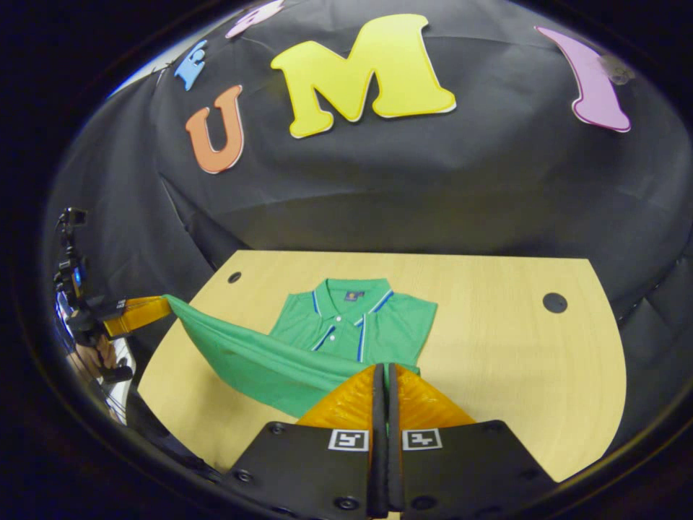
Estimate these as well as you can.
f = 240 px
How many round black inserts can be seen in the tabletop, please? Two round black inserts.
Is the gap between the camera and the surface at <449, 257> smaller than 30cm? Return JSON. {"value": false}
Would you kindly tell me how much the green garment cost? I'm sorry, but the photo doesn't show what the garment cost.
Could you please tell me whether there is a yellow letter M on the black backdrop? Yes, there is.
How far are the pale wood-grain tabletop at <512, 361> and the surface at <422, 109> from each other? I need it in centimeters. Return JSON. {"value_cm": 50.7}
Can you tell if the surface at <294, 276> is more than 100cm away from the camera? Return JSON. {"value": false}
